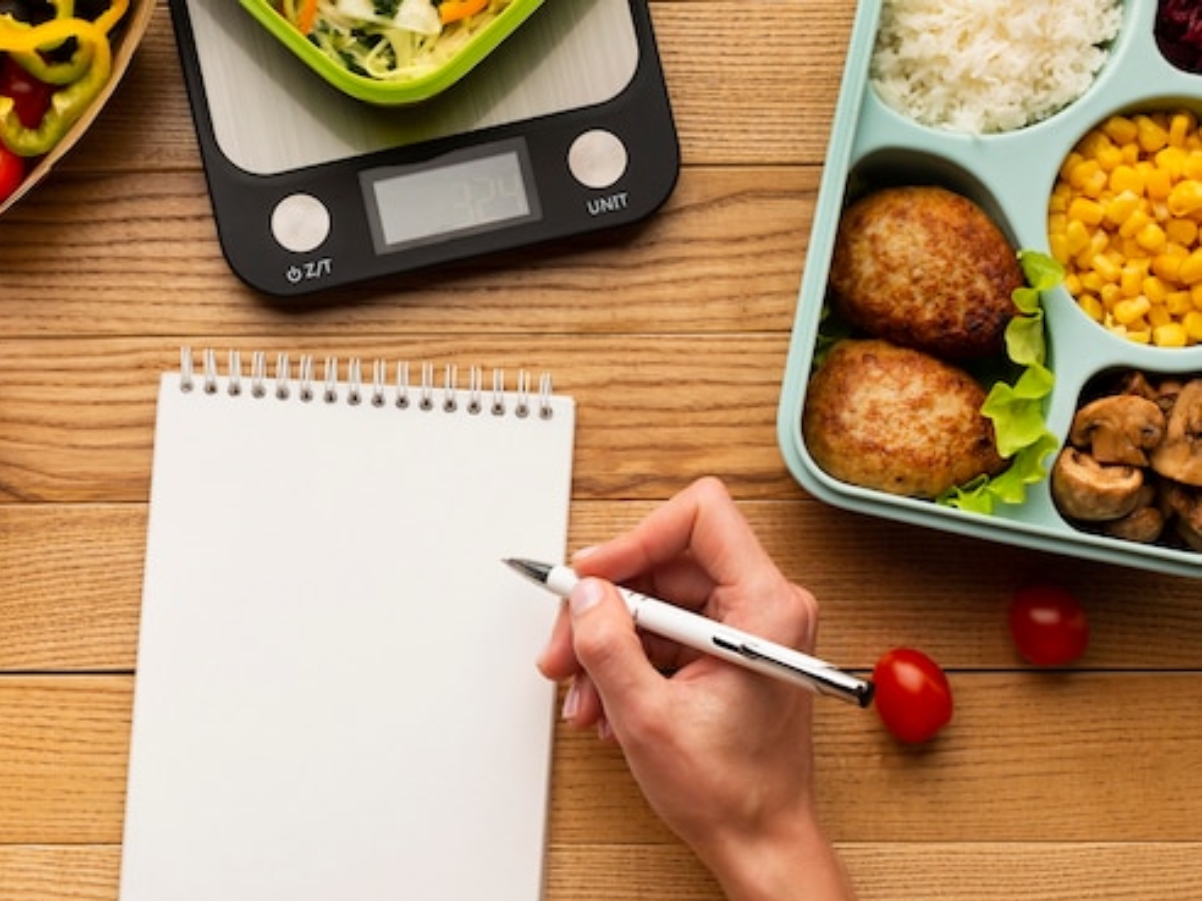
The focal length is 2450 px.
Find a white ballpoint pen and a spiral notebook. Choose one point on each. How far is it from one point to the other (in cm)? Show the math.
White ballpoint pen: pixel (714, 638), depth ≈ 81.6 cm
Spiral notebook: pixel (343, 675), depth ≈ 89.3 cm
Difference in the image plane ≈ 12.8 cm
Depth difference = 89.3 - 81.6 = 7.7 cm
Total distance = √(difference in the image plane² + depth difference²) = √(12.8² + 7.7²) = 14.9 cm
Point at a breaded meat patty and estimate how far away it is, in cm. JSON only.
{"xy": [897, 421], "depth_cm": 85.3}
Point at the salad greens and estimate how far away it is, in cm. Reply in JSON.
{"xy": [1019, 399], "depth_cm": 85.6}
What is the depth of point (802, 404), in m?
0.857
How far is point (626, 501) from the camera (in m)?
0.901
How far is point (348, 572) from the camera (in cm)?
89.4
